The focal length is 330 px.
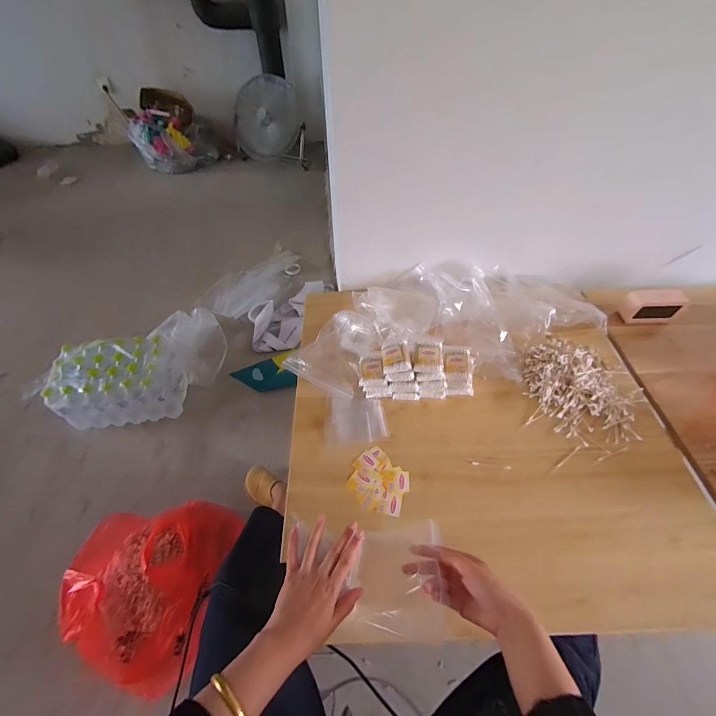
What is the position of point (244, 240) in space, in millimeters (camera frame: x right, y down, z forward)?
(-702, -728, 2027)

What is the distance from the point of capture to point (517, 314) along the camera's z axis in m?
0.83

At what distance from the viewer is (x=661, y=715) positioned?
79.2 cm

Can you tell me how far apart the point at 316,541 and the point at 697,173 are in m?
1.51

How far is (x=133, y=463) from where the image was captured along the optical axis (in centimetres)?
122.6

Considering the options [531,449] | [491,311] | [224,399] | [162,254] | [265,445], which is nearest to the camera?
[531,449]

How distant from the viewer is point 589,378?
2.331ft

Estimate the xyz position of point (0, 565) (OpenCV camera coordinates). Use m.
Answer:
(-1.197, 0.694, 1.099)

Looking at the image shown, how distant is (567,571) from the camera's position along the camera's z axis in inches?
22.22

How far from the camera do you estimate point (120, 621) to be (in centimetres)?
79.7

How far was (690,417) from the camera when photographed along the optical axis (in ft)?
2.41

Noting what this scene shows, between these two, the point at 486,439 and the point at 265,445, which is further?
the point at 265,445

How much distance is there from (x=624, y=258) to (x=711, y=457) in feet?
2.41

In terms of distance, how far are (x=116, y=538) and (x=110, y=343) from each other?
0.71 metres

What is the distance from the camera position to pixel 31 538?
113.9cm

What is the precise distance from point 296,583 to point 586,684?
525mm

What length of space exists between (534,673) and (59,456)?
1.52m

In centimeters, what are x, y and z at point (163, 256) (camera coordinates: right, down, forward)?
(-109.3, -57.2, 184.9)

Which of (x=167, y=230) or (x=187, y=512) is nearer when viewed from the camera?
(x=187, y=512)

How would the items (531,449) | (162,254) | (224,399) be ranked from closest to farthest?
(531,449), (224,399), (162,254)

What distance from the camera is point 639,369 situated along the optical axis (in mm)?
801

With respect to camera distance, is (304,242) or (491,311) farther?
(304,242)

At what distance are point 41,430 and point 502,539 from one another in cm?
162.8
